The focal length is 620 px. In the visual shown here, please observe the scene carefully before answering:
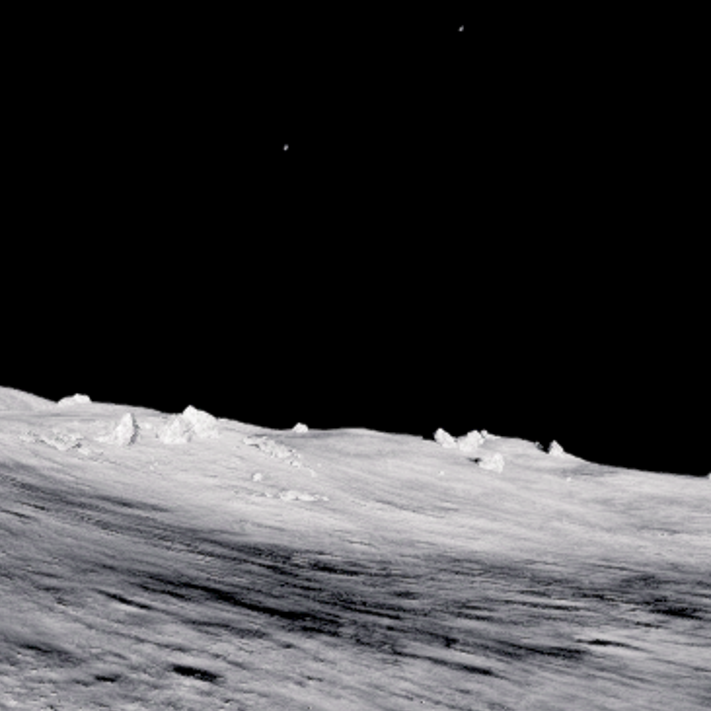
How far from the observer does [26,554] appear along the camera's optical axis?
1312cm

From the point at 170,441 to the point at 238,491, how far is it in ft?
33.8

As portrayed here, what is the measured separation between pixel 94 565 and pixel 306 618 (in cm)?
523

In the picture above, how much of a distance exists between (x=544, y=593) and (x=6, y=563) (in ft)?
69.9

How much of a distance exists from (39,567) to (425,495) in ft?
153

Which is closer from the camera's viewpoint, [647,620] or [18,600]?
[18,600]

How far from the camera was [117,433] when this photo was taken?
43.1m

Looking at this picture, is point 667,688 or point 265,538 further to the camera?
point 265,538

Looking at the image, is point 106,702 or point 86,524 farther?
point 86,524

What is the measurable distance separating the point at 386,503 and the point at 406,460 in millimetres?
26887

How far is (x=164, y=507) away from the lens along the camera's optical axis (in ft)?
101

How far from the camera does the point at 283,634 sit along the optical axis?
39.5 feet

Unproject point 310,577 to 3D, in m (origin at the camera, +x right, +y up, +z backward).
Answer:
(-1.55, -7.58, -20.14)

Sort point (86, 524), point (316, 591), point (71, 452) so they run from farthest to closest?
point (71, 452)
point (86, 524)
point (316, 591)

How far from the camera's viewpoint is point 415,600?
1978 centimetres

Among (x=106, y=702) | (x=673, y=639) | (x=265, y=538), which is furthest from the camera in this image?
(x=265, y=538)

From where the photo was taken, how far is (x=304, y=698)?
8.95 metres

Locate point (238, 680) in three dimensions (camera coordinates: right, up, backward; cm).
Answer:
(-180, -508, -894)

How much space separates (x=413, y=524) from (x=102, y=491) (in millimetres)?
21206

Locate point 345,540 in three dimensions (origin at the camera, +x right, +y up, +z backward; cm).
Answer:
(-62, -996, -3204)

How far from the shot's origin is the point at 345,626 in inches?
552

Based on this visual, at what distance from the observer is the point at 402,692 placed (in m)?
10.3

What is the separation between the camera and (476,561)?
107 feet
